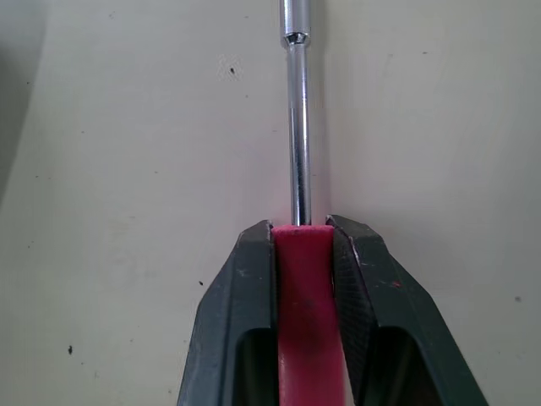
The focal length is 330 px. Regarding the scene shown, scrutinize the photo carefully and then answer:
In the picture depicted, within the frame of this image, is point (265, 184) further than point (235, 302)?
Yes

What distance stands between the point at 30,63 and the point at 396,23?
0.131 metres

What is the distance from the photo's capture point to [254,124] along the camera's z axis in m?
0.110

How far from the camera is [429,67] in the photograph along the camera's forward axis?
10.7 cm

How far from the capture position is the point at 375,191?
105mm

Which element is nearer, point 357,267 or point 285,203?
point 357,267

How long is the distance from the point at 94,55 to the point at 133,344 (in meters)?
0.103

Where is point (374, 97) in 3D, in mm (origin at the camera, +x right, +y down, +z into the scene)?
(34, -35, 107)

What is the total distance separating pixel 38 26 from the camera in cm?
12.1

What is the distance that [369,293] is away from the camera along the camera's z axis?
6.4cm

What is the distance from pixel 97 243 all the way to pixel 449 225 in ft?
0.380

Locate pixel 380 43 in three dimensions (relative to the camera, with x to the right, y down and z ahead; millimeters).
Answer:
(36, -54, 109)

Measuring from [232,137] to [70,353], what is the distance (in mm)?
92

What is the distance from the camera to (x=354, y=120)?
0.352 ft

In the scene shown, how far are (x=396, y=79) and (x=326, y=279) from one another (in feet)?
0.228

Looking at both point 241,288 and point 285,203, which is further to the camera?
point 285,203

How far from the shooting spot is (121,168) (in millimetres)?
115

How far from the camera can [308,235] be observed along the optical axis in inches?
3.51

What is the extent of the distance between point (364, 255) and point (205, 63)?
85 mm

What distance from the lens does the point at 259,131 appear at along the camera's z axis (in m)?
0.110

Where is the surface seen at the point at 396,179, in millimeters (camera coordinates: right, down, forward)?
(40, -8, 105)
